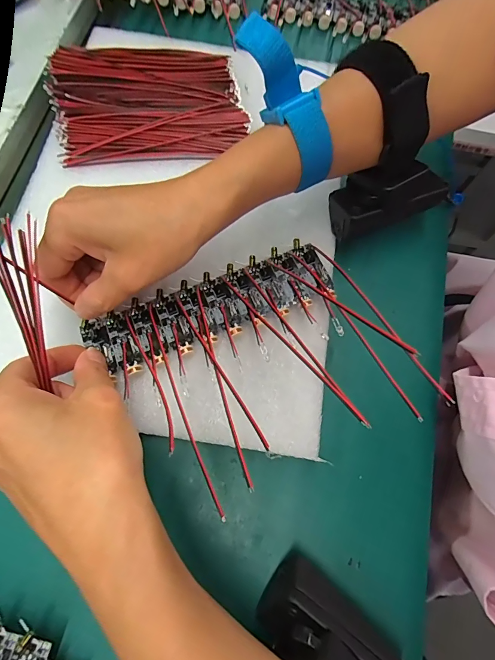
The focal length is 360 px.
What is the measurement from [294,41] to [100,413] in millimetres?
365

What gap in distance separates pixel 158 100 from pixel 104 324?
0.568 ft

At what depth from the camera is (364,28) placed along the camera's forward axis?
32.8cm

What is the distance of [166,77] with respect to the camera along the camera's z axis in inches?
10.52

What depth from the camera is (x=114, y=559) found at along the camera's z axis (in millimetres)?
127

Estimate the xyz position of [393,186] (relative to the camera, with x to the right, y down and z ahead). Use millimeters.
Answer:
(84, -82, 205)

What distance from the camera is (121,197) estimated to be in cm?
17.1

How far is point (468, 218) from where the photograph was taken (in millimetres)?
937

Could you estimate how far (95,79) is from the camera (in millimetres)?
263

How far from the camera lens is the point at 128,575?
126 millimetres

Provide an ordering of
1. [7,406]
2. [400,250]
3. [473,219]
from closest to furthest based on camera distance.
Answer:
[7,406]
[400,250]
[473,219]

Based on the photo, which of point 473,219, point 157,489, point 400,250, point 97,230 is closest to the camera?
point 97,230

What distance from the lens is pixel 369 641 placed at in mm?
160

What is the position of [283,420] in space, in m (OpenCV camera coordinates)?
(0.021, 0.052, 0.208)

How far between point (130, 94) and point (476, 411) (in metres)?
0.306

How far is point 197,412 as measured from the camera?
0.207m

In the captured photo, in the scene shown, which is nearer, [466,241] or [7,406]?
[7,406]

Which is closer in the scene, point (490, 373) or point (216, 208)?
point (216, 208)

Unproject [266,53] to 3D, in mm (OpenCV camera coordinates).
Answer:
(9, -125, 163)

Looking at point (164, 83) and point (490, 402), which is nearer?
point (490, 402)

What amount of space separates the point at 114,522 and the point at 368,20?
1.441 feet

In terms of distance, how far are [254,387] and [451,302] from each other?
0.226 m

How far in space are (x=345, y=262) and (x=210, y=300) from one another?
0.099 m
